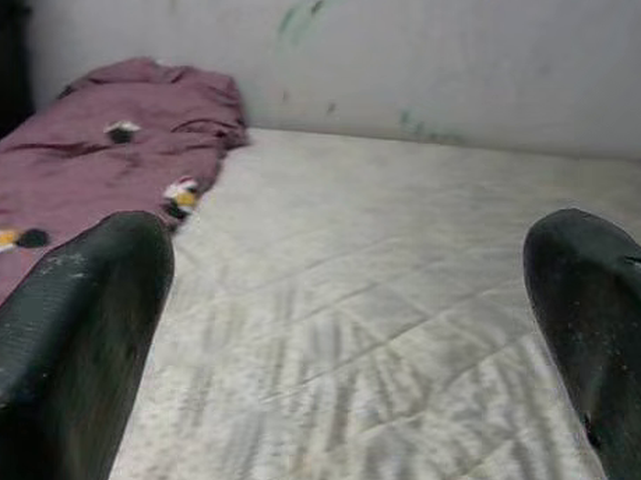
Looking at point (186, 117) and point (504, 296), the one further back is point (186, 117).
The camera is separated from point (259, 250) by 0.898 m.
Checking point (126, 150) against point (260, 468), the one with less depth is point (260, 468).
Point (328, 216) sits 1.007 m from the camera.
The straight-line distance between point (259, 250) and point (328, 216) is 0.166 m.
